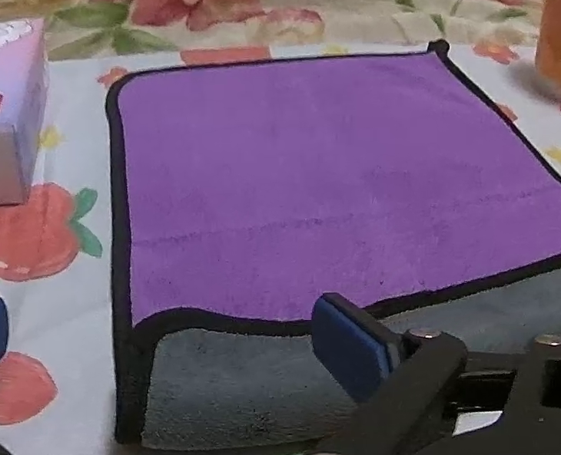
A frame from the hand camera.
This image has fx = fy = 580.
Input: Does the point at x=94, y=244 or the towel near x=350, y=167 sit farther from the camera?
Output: The towel near x=350, y=167
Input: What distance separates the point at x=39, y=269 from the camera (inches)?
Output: About 10.5 inches
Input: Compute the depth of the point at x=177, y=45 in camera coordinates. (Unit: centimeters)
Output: About 51.5 centimeters
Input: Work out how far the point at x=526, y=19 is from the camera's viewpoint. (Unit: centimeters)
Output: About 63.6 centimeters
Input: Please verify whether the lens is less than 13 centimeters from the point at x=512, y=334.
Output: No
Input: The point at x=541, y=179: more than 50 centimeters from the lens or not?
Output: No
